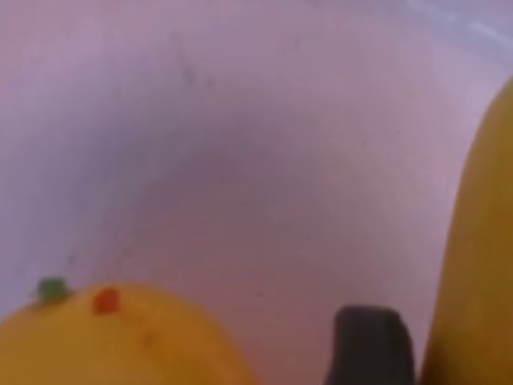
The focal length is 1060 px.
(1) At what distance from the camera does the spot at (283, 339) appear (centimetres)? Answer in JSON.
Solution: {"estimate_cm": 19.6}
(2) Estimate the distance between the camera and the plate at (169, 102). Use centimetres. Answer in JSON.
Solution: {"estimate_cm": 18.9}
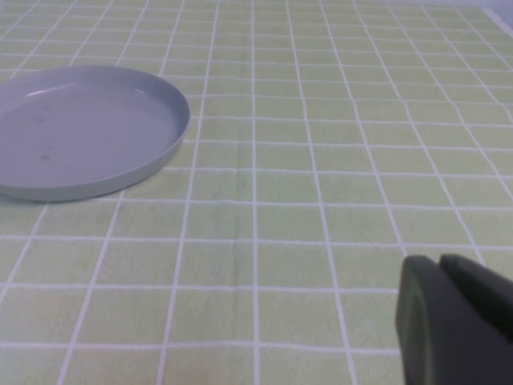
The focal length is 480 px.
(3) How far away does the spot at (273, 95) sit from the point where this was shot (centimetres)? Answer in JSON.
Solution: {"estimate_cm": 48.6}
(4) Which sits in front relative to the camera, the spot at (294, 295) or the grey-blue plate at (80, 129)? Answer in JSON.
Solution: {"estimate": "spot at (294, 295)"}
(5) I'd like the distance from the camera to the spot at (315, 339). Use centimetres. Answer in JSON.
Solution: {"estimate_cm": 26.7}
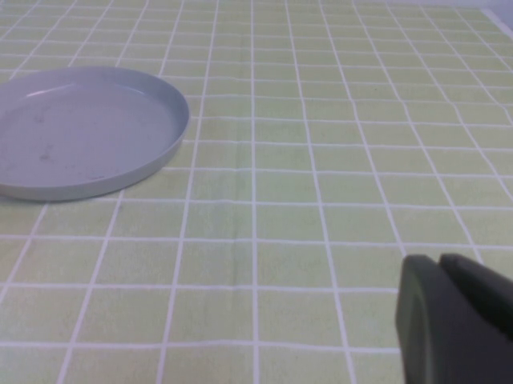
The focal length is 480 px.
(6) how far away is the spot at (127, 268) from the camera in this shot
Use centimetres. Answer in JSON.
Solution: {"estimate_cm": 30.2}
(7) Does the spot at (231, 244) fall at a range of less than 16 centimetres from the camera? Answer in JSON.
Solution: {"estimate": false}
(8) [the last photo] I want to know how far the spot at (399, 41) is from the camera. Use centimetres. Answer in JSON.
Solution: {"estimate_cm": 61.0}
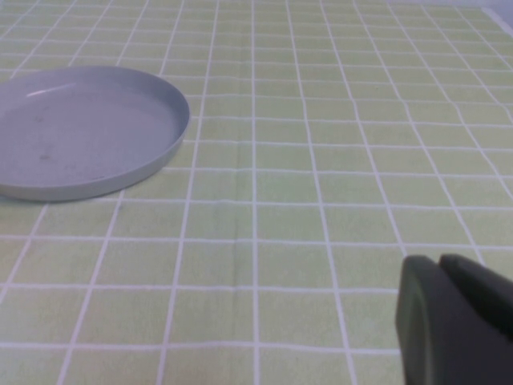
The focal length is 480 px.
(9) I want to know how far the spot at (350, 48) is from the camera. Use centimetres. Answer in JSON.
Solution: {"estimate_cm": 58.3}
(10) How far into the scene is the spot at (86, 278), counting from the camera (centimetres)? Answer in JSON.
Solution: {"estimate_cm": 29.5}
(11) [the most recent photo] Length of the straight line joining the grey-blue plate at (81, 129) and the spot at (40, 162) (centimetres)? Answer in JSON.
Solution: {"estimate_cm": 5.3}
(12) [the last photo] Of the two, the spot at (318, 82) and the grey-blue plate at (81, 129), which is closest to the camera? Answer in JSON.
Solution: {"estimate": "grey-blue plate at (81, 129)"}
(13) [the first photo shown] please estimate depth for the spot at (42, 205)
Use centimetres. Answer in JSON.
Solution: {"estimate_cm": 19.9}
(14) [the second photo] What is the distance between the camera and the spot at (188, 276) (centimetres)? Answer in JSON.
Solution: {"estimate_cm": 29.8}
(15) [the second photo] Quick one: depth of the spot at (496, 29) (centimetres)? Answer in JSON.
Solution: {"estimate_cm": 65.0}
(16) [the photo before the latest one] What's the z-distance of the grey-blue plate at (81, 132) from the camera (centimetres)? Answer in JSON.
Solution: {"estimate_cm": 41.6}
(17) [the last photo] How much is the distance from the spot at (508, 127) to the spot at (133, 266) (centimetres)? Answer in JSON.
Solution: {"estimate_cm": 35.9}
